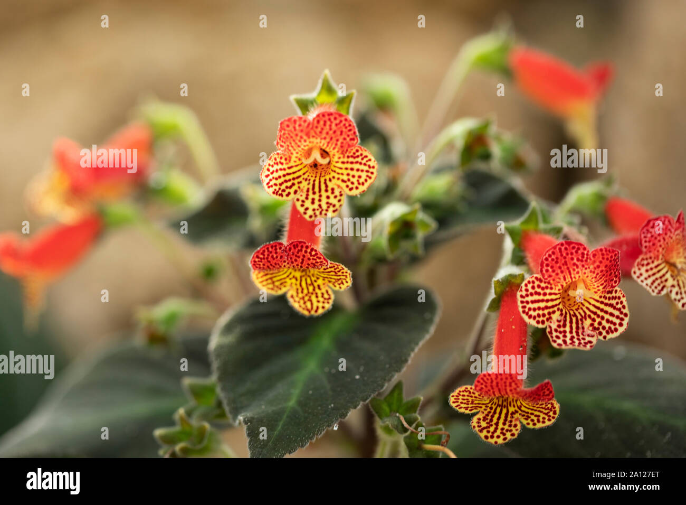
Need to know how long the curved flower tube located at <507, 385> is before moving on. (in meters) Roughly is fine. Just the number. 0.03
Not the pixel distance, the real one: how far is the dark green leaf located at <306, 363> from the curved flower tube located at <507, 385>? (in meters) Roughly is fine. Just the number. 0.04
Please tell me the depth of the dark green leaf located at <306, 363> as seen from the camera. (in meters) Roughly is fine. Just the number. 0.18
